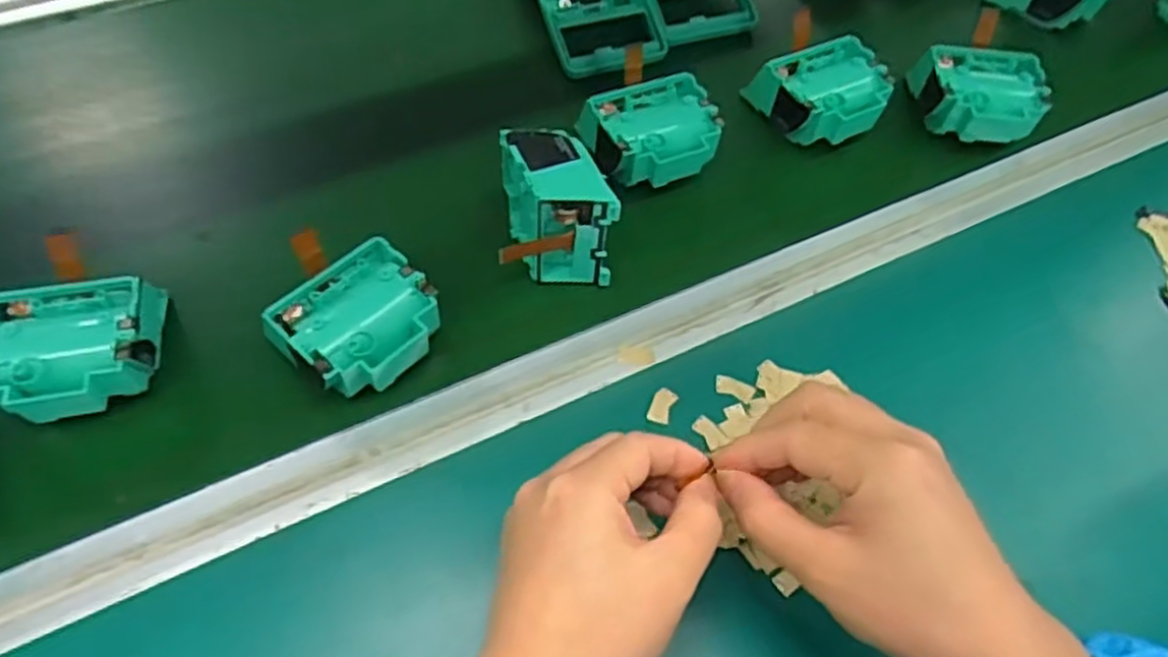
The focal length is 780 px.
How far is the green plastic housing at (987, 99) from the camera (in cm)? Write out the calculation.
Edge pixels: (907, 88), (1051, 101)
Physical span ≈ 9.8 cm
Span in pixels = √((1051 - 907)² + (101 - 88)²) = 145 px
Distance = focal length × physical span / span in pixels = 780 × 9.8 / 145 = 52.7 cm
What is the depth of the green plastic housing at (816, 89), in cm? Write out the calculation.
Edge pixels: (785, 54), (869, 130)
Physical span ≈ 7.6 cm
Span in pixels = √((869 - 785)² + (130 - 54)²) = 113 px
Distance = focal length × physical span / span in pixels = 780 × 7.6 / 113 = 52.5 cm
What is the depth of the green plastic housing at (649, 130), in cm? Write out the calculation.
Edge pixels: (584, 144), (718, 108)
Physical span ≈ 8.9 cm
Span in pixels = √((718 - 584)² + (144 - 108)²) = 139 px
Distance = focal length × physical span / span in pixels = 780 × 8.9 / 139 = 49.9 cm
